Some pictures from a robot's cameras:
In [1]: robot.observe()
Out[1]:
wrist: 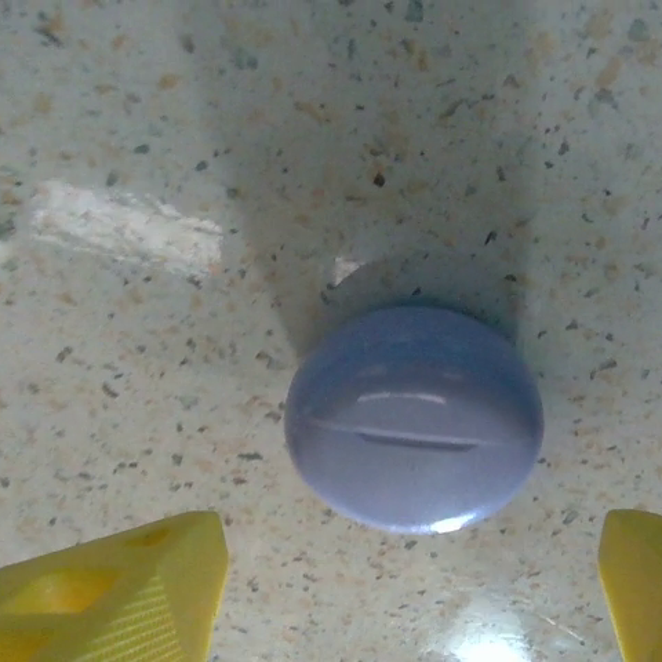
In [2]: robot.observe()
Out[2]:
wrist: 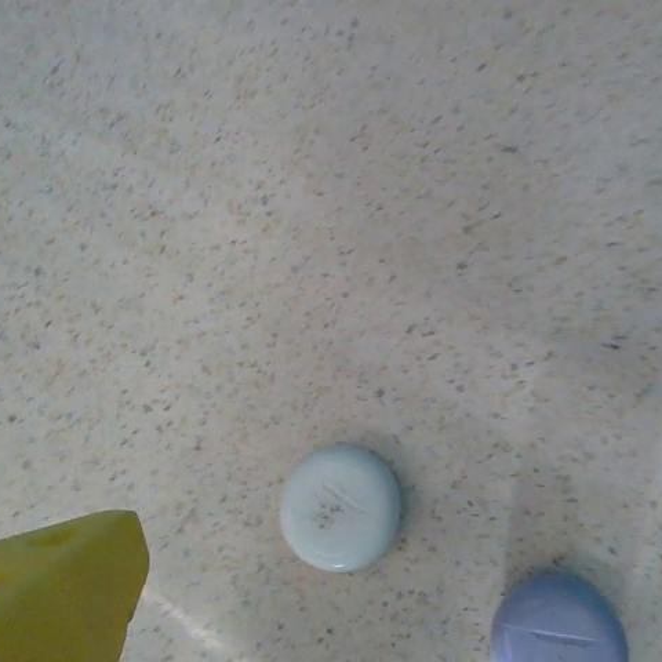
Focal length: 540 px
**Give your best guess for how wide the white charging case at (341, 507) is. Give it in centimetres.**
That'd be about 4.9 cm.

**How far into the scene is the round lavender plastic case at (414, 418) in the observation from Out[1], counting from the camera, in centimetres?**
About 9.4 cm.

